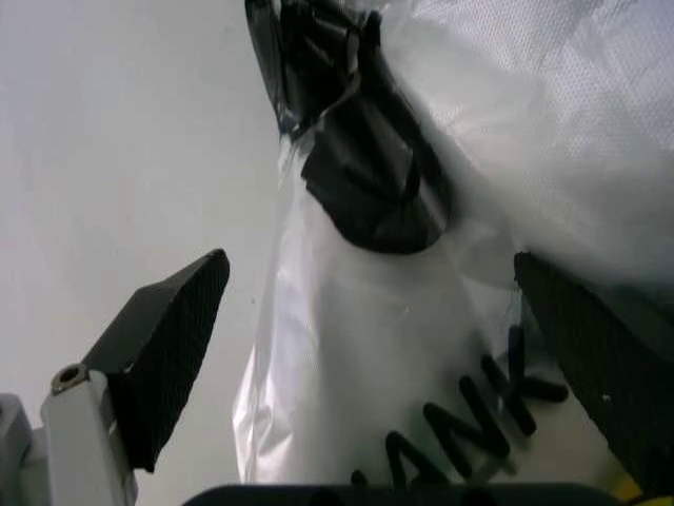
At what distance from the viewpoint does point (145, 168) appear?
25.0 centimetres

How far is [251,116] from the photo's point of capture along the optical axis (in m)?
0.20

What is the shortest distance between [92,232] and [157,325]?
28.6cm

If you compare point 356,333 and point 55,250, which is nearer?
point 356,333

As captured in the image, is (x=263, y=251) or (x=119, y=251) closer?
(x=263, y=251)

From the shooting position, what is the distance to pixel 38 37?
0.27m

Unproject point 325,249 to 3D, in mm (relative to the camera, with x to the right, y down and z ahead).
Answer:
(-4, -2, 154)

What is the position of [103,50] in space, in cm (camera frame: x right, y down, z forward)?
(-16.4, -11.0, 24.1)

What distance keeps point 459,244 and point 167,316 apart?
10.7 cm

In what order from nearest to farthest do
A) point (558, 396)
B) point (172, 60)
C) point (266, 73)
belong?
1. point (558, 396)
2. point (266, 73)
3. point (172, 60)

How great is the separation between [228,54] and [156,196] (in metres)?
0.11

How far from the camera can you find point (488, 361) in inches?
5.50

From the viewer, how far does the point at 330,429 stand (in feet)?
0.51

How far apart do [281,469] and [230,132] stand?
144 millimetres

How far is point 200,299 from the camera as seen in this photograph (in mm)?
102

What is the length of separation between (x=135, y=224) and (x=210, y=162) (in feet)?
0.33

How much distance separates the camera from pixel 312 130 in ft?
0.50

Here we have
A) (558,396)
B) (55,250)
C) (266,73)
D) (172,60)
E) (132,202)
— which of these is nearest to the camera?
(558,396)

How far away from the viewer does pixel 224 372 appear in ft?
0.86

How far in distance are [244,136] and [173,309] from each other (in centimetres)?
13.0

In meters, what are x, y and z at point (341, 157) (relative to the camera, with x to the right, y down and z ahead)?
(0.003, -0.030, 0.142)

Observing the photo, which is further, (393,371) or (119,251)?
(119,251)

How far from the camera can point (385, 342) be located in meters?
0.16
